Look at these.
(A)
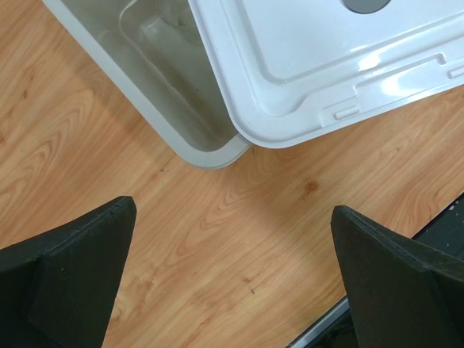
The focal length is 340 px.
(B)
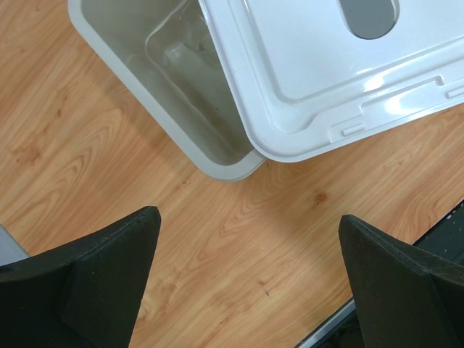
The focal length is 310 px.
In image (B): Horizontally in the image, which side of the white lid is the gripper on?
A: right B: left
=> B
